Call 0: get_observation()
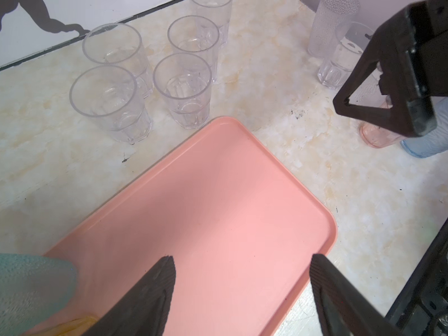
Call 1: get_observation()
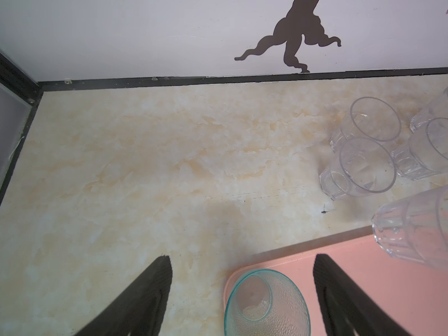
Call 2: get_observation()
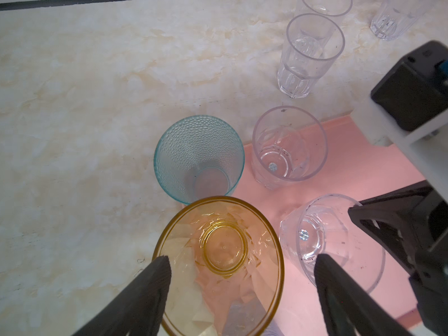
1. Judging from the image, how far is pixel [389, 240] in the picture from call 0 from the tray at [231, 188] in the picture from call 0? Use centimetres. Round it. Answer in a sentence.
Going straight from pixel [389, 240] in the picture from call 0 to the tray at [231, 188] in the picture from call 0 covers 26 centimetres.
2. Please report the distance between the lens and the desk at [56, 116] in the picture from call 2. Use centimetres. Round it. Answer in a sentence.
From the lens, the desk at [56, 116] in the picture from call 2 is about 32 centimetres away.
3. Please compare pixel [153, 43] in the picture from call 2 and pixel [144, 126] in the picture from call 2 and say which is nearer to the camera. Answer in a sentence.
From the camera's viewpoint, the closer of pixel [153, 43] in the picture from call 2 and pixel [144, 126] in the picture from call 2 is pixel [144, 126] in the picture from call 2.
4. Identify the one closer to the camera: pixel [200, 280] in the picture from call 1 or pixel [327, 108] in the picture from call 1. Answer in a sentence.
Measured from the camera, the closer of pixel [200, 280] in the picture from call 1 and pixel [327, 108] in the picture from call 1 is pixel [200, 280] in the picture from call 1.
